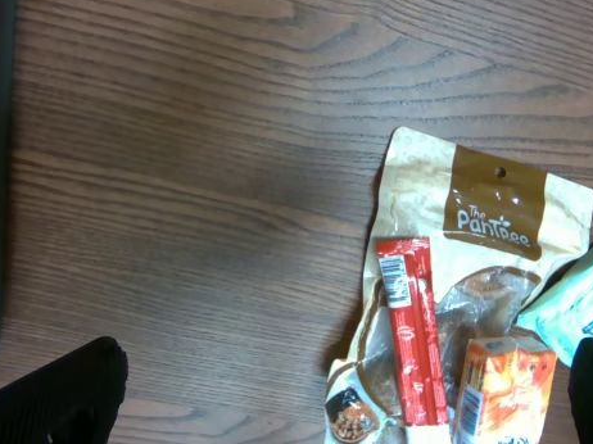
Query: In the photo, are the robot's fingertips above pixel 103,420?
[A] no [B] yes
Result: B
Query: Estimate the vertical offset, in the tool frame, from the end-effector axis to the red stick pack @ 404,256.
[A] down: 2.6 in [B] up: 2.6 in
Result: A
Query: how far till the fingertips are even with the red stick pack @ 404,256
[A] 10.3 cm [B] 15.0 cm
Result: B
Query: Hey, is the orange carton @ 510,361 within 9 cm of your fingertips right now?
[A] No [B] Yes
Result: A
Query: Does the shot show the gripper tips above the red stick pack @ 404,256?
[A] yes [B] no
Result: B
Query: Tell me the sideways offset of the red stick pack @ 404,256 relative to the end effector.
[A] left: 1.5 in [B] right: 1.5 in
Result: B
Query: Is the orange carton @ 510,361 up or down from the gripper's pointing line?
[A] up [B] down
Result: B
